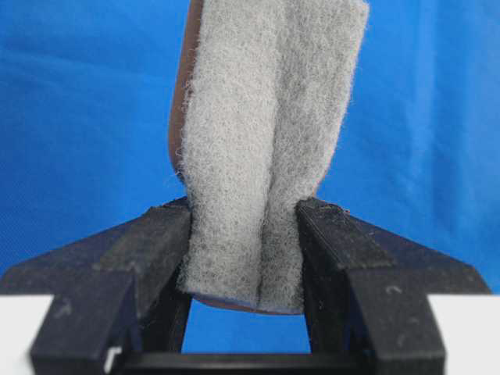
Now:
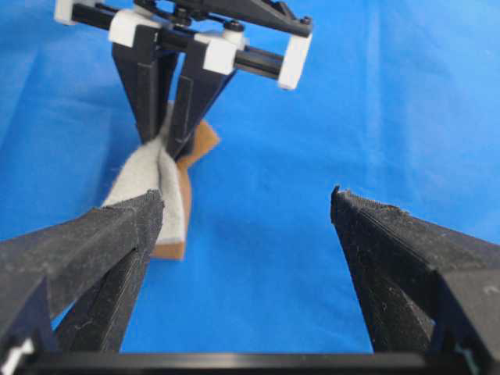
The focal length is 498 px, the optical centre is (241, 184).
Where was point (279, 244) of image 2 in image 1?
hidden
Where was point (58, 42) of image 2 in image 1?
out of view
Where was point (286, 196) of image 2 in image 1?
hidden
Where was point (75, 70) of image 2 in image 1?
[50, 11]
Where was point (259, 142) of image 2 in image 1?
hidden
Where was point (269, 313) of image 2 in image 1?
[284, 335]
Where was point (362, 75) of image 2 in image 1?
[415, 24]
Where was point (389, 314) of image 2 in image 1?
on the gripper
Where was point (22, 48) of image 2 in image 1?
out of view
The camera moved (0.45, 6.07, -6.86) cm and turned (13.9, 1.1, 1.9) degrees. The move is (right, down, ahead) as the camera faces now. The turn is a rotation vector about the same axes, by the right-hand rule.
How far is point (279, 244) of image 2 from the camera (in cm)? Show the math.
In image 1: hidden, so can't triangulate
Depth by eye ≈ 32.5 cm
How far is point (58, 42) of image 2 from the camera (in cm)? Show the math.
In image 1: out of view, so can't triangulate
Depth by eye ≈ 38.4 cm
